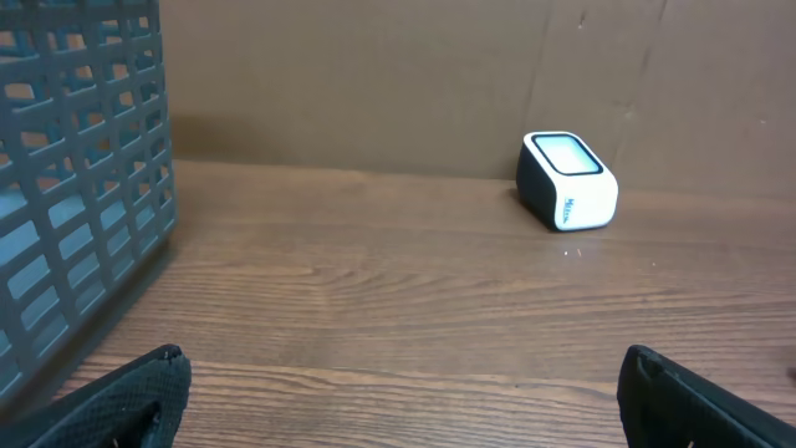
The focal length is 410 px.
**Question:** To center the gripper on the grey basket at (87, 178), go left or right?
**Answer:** Left.

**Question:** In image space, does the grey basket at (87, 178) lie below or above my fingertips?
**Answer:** Above.

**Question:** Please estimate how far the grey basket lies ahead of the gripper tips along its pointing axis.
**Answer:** Roughly 17.0 centimetres.

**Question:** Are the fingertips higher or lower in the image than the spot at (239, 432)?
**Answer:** Higher.

